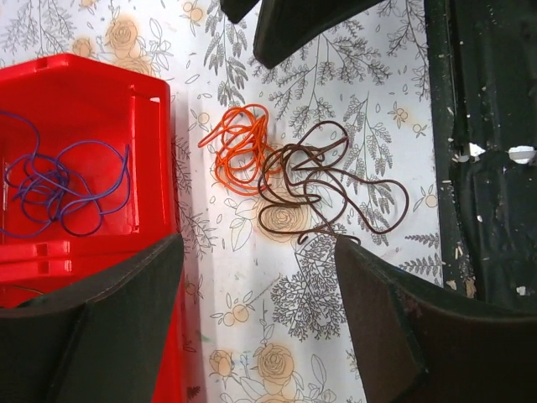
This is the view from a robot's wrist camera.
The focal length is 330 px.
Q: What advance is still needed to bring the fingertips level with the orange coil? I need it in centimeters. Answer in a sentence.
A: Along the gripper's pointing direction, the orange coil lies ahead of the fingertips by 11.7 cm.
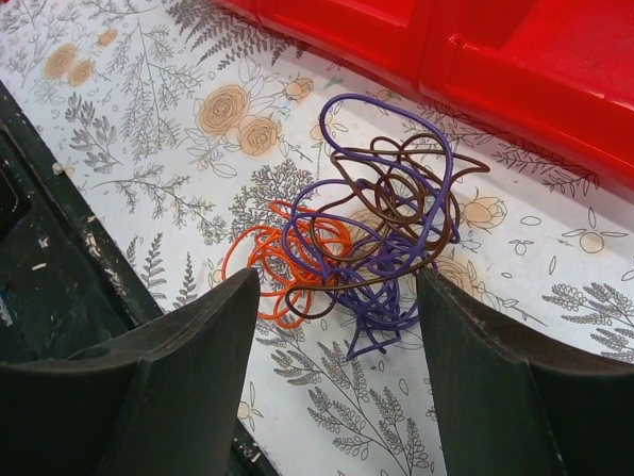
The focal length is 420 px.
Q: What advance is still needed to bring the fingertips level with the red tray at 561,54? I need it in centimeters. Answer in a sentence.
A: Along the gripper's pointing direction, the red tray at 561,54 lies ahead of the fingertips by 11.7 cm.
